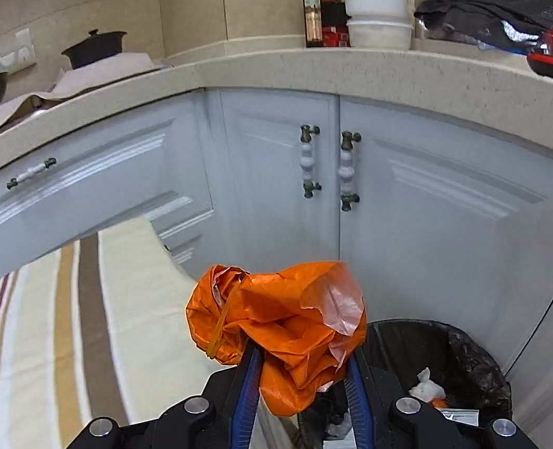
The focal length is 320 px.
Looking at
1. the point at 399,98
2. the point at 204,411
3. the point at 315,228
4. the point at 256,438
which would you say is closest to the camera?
the point at 204,411

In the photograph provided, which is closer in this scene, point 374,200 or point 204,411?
point 204,411

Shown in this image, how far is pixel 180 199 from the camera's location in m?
0.767

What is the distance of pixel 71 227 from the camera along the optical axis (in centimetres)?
60.3

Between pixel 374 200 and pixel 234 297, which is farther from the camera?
pixel 374 200

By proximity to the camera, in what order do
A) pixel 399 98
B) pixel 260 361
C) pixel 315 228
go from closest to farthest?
pixel 260 361 → pixel 399 98 → pixel 315 228

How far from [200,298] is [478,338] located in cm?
40.6

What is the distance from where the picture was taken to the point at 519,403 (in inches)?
12.36

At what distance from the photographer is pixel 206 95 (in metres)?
0.696

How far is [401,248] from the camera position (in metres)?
0.428

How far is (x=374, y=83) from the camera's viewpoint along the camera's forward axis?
0.325m

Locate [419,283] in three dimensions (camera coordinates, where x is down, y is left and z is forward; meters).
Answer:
(0.080, -0.203, 0.421)

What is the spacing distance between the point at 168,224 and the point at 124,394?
0.621 metres

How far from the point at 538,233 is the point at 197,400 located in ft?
1.130

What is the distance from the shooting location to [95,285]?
294 millimetres

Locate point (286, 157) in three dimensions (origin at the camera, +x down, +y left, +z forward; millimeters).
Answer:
(-118, -16, 554)

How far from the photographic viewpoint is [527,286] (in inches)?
10.97

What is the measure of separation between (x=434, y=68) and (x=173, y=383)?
34.6 cm

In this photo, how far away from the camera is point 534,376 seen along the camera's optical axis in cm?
28.8

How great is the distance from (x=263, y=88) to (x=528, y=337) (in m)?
0.550

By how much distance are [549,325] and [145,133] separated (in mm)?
783

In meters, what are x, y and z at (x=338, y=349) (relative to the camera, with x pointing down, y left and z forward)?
(0.041, -0.020, 0.098)

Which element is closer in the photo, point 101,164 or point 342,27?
point 101,164
